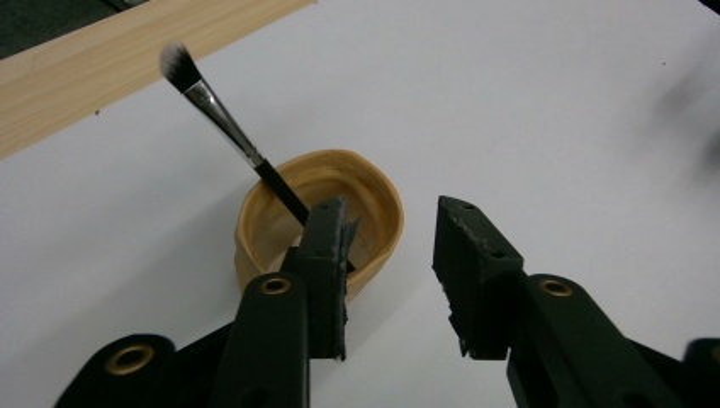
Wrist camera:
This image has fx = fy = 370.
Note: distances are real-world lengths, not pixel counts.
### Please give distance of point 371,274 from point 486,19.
About 313 mm.

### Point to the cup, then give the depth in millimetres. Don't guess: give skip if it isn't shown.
367,194, 192 mm

